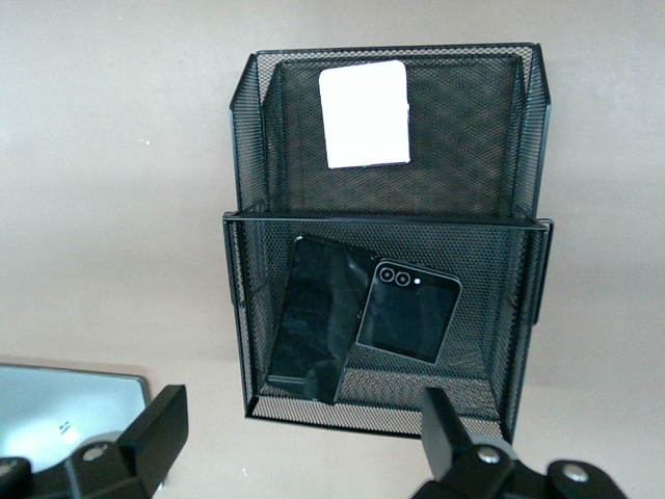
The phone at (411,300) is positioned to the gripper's right.
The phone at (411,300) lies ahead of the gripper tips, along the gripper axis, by 172 mm.
